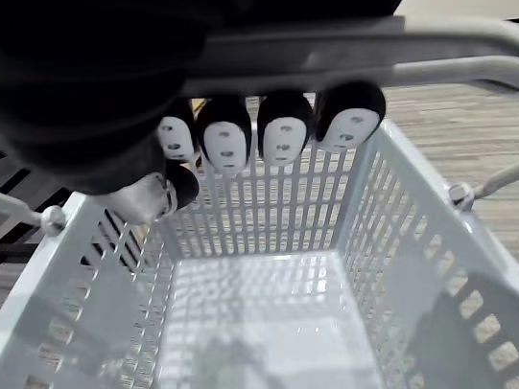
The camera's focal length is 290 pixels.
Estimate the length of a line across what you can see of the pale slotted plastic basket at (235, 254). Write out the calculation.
Real span ≈ 24.7 cm
Edges: (35, 254), (508, 254)
Apparent span = 508 − 35 = 473 px
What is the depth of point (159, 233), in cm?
35.9
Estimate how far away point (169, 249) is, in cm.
37.8
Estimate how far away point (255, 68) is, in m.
0.073
